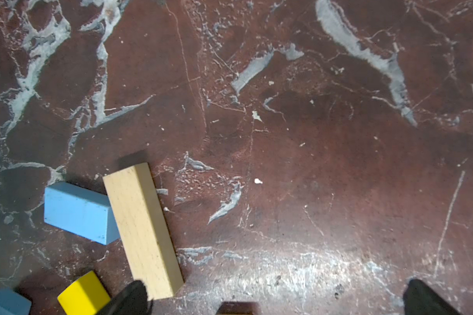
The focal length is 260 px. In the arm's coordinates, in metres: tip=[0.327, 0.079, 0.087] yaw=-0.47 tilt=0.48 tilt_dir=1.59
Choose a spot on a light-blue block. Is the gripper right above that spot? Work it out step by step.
Light-blue block: pixel (77, 208)
Going straight down, the gripper lands at: (304, 222)
Gap right in the picture ≈ -0.169 m
Gap up in the picture ≈ 0.001 m
Picture right, in the arm's axes = (cos(yaw), sin(yaw)) = (cos(-0.47), sin(-0.47)) = (0.892, -0.453)
Picture up, in the arm's axes = (-sin(yaw), cos(yaw)) = (0.453, 0.892)
Move = gap right · picture right + gap up · picture up = -0.169 · (0.892, -0.453) + 0.001 · (0.453, 0.892) = (-0.150, 0.077) m
Goal = tip + move = (0.327, 0.079) + (-0.150, 0.077) = (0.177, 0.156) m
Length of the move = √((-0.150)² + 0.077²) = 0.169 m
Lined up (within 0.02 m)? 0.169 ≥ 0.02, so no
